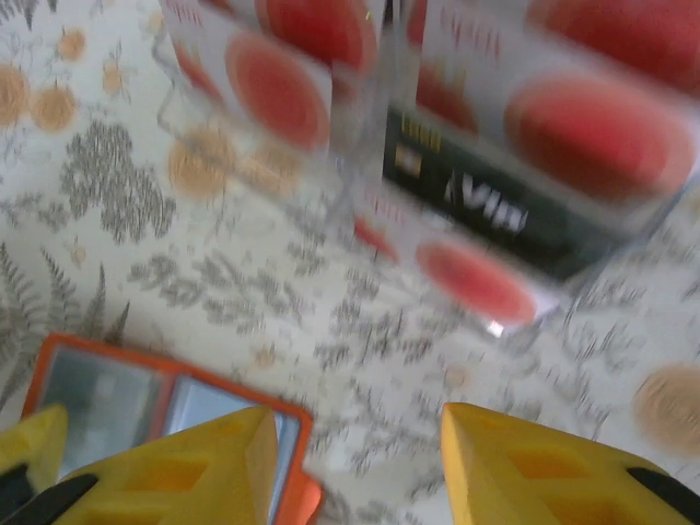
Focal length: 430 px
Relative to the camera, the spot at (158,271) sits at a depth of 23.6 cm.
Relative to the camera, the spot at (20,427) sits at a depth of 18.6 cm.
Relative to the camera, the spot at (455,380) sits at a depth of 20.2 cm.
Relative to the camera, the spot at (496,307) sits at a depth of 17.8 cm.
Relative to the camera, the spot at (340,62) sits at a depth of 15.1 cm.
